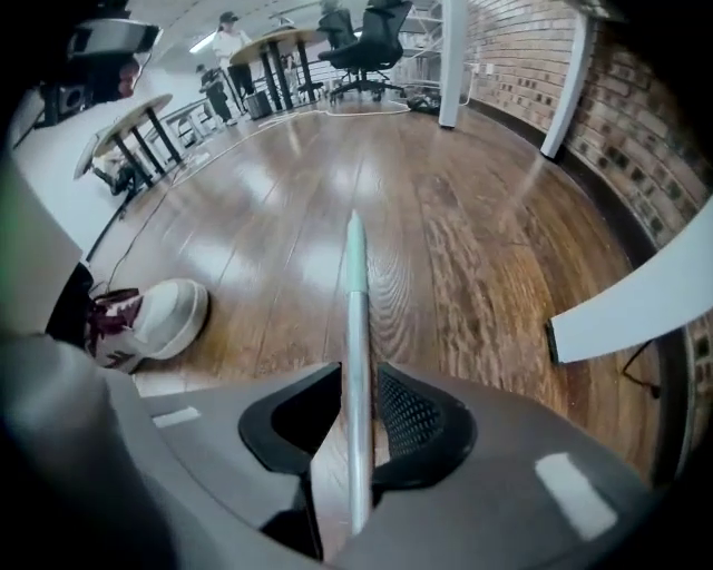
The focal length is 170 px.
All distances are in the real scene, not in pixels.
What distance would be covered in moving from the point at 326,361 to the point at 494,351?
0.519 ft

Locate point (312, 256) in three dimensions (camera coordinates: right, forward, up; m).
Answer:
(-0.055, 0.198, 0.031)

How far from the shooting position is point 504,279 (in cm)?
16.1

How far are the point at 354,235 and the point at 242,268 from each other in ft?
0.52

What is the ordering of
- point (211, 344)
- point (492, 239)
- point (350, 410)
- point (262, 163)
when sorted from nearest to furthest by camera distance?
point (350, 410) < point (211, 344) < point (492, 239) < point (262, 163)

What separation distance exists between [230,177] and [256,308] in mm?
460

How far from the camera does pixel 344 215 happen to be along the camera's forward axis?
22.7 cm

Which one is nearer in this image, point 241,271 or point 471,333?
point 471,333

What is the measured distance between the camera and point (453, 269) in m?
0.17

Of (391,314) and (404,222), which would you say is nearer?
(391,314)

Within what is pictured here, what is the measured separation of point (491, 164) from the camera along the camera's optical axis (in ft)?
0.98

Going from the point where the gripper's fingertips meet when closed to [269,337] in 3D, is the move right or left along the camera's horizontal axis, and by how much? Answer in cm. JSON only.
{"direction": "left", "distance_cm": 8.3}

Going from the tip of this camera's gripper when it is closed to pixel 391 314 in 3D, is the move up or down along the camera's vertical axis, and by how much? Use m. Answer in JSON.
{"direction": "up", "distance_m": 0.022}

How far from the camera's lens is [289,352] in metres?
0.15

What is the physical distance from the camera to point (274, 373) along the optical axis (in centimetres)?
13.7

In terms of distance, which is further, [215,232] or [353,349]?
[215,232]

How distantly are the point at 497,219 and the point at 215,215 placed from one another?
519 mm

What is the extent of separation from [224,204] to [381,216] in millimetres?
344

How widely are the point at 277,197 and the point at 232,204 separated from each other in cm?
11.8

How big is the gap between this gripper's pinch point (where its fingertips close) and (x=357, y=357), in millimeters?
35

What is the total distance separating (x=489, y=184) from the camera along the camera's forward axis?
0.25 meters

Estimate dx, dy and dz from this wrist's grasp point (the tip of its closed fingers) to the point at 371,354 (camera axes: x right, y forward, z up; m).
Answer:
(0.019, 0.035, -0.011)

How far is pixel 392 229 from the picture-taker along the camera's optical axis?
207 millimetres

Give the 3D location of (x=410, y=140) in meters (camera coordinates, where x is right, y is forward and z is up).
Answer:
(0.143, 0.367, 0.386)

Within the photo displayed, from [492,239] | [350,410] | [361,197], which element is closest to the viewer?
[350,410]

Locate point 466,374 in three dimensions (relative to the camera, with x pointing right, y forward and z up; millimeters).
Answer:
(96, 123, -82)

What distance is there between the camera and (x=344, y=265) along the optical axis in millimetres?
187
